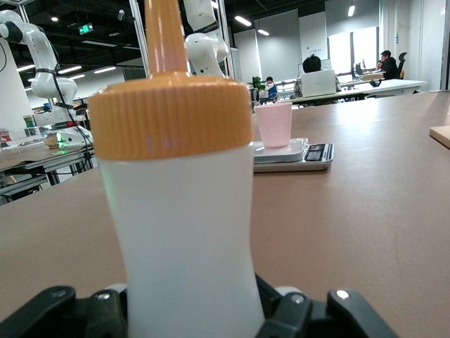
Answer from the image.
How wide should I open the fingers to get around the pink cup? 2.5 inches
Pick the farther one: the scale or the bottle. The scale
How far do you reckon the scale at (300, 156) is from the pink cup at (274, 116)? 3.7 inches
